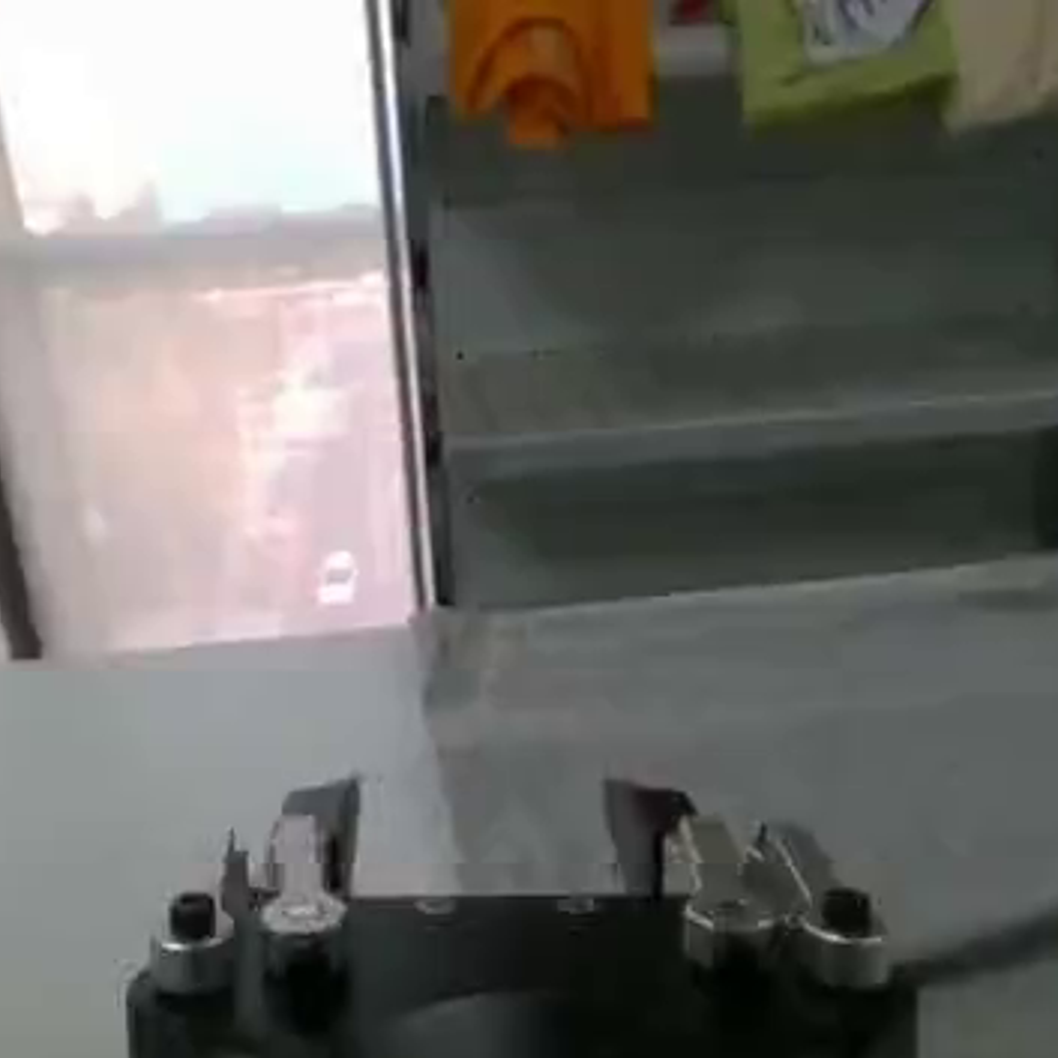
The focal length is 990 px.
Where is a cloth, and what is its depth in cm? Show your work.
Pixel: (549, 55)
Edges: (451, 74), (651, 74)
Span in pixels = 651 - 451 = 200 px
True span ≈ 17.9 cm
Distance = focal length · true span / span in pixels = 990 · 17.9 / 200 = 88.6 cm
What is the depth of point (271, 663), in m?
0.455
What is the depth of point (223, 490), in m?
1.612
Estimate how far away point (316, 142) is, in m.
1.423
